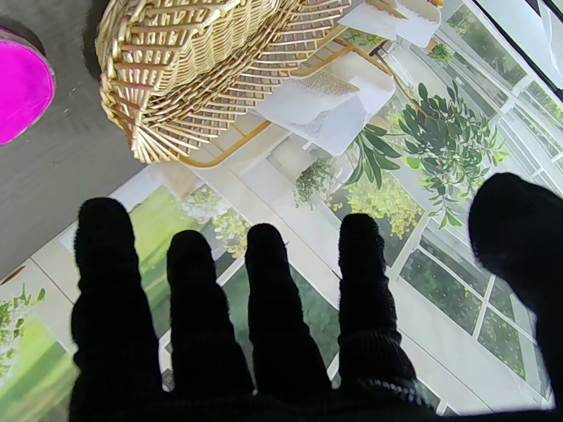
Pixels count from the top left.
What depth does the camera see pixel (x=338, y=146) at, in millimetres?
About 635 mm
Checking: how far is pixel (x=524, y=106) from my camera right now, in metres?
About 1.033 m
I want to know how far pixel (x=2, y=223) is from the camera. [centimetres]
About 32.8 cm
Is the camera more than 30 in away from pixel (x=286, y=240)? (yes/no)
No
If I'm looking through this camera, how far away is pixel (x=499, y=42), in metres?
About 1.139 m
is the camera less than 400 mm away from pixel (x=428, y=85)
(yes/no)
No
